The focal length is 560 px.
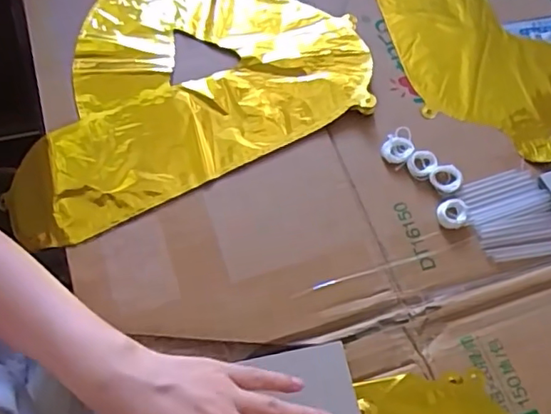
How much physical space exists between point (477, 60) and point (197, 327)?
1.306 feet

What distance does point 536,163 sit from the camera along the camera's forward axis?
546mm

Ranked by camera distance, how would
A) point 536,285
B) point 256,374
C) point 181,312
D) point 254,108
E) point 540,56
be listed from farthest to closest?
point 540,56, point 254,108, point 536,285, point 181,312, point 256,374

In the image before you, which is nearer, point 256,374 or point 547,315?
point 256,374

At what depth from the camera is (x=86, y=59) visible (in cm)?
54.5

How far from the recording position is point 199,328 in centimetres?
43.5

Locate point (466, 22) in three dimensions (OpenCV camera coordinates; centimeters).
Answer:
(21.1, -20.4, 62.2)

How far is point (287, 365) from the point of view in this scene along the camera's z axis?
42.5 centimetres

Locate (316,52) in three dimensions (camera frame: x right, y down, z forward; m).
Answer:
(0.041, -0.155, 0.559)

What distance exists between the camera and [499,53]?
1.975 feet

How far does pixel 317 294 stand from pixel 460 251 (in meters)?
0.134

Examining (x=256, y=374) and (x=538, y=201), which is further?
(x=538, y=201)

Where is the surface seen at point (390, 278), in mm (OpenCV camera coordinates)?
(94, 58, 471)

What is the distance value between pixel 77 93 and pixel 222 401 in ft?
1.043

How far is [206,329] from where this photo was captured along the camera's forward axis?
1.428ft

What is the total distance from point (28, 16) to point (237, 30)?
8.84 inches

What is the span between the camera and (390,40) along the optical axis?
0.597 meters

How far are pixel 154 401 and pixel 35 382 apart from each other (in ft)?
0.782

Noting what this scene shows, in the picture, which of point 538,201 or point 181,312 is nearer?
point 181,312

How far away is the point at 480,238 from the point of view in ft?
1.635

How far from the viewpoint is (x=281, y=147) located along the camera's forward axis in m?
0.516

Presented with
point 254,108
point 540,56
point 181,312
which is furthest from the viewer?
point 540,56

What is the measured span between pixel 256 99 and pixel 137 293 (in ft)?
0.714
